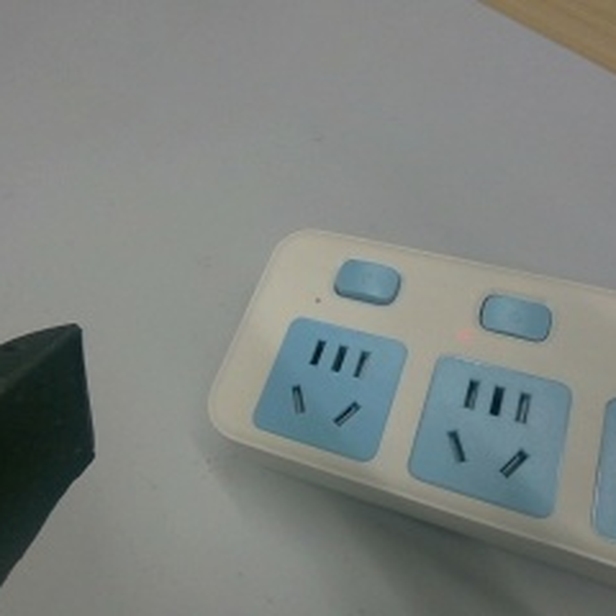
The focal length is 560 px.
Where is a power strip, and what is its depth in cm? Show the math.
Position in the image: (486, 424)
Edge pixels: (498, 542), (557, 279)
Apparent size = sqrt((557 - 498)^2 + (542 - 279)^2) = 270 px
Physical size: about 7.2 cm
Depth = focal length * physical size / apparent size = 560 * 7.2 / 270 = 14.9 cm
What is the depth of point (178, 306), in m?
0.204
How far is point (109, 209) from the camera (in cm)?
23.4
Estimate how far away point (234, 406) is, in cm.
15.1
